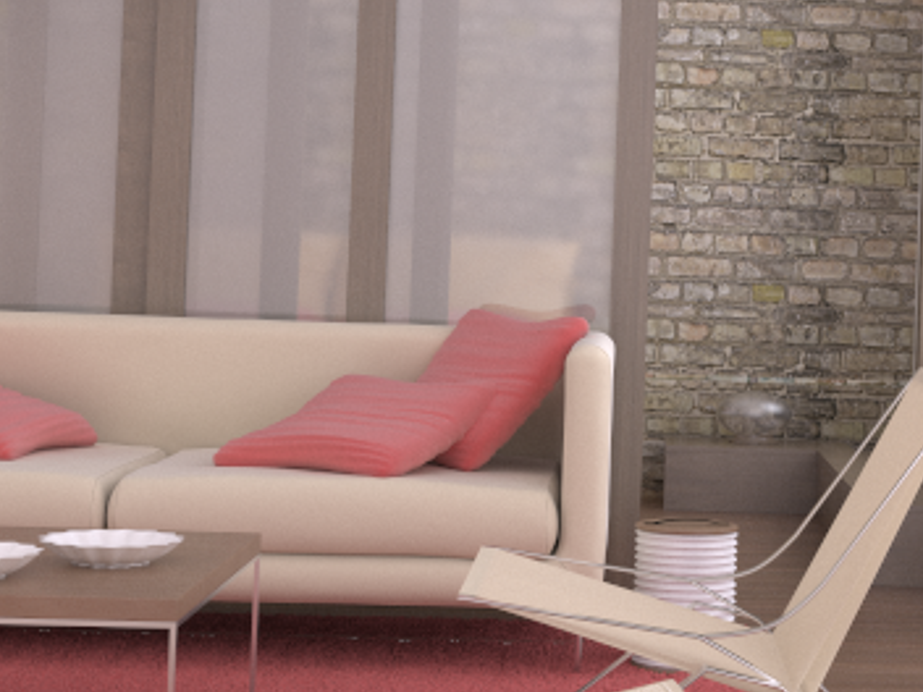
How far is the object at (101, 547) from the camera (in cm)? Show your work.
Endpoints: (39, 542), (181, 542)
True size ≈ 25.2 cm
Apparent size = 181 − 39 = 142 px
Focal length ≈ 2330 px
Depth = focal length × true size ÷ apparent size = 2330 × 25.2 ÷ 142 = 413.5 cm
